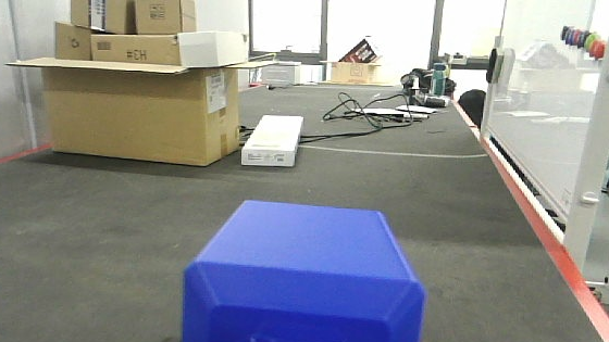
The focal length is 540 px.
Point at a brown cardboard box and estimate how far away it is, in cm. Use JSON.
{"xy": [159, 16], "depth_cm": 133.9}
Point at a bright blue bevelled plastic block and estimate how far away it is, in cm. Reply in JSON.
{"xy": [296, 282], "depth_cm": 10.1}
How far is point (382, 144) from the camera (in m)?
1.728
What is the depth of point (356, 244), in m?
0.123
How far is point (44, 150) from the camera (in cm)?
151.2
